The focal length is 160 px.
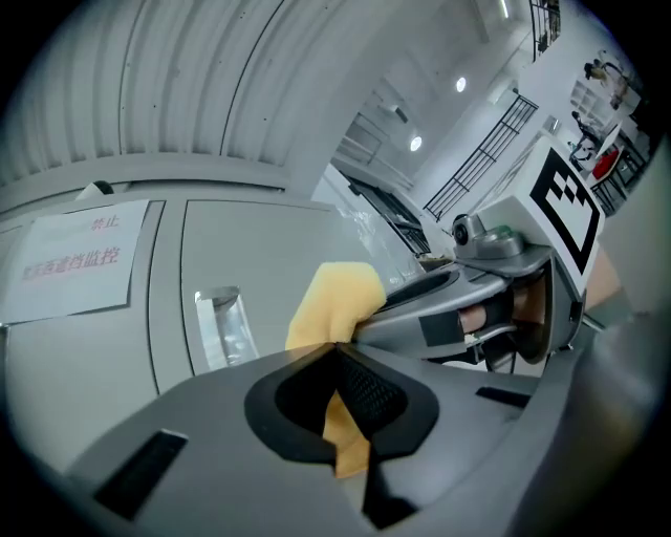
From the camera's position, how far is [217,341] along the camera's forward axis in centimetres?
10.6

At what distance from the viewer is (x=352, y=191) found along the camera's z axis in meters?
2.044

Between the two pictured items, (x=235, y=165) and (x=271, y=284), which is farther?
(x=235, y=165)

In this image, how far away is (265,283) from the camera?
162 mm

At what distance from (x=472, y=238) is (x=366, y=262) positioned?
18.9 centimetres

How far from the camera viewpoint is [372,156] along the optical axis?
13.008 feet

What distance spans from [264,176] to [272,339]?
1.217 meters

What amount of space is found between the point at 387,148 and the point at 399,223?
9.653ft

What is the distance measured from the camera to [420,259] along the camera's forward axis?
3.331ft

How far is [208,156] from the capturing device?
77.7cm

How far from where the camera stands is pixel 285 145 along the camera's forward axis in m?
1.036

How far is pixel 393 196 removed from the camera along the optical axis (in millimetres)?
5268

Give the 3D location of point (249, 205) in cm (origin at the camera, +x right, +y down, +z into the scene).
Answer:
(-13.4, -9.4, 21.9)

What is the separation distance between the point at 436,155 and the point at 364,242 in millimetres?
6981

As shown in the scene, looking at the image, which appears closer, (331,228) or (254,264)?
(254,264)

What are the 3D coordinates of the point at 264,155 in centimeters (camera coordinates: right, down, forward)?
(-55.2, -86.2, 103.3)

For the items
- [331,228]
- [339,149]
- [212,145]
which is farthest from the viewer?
[339,149]
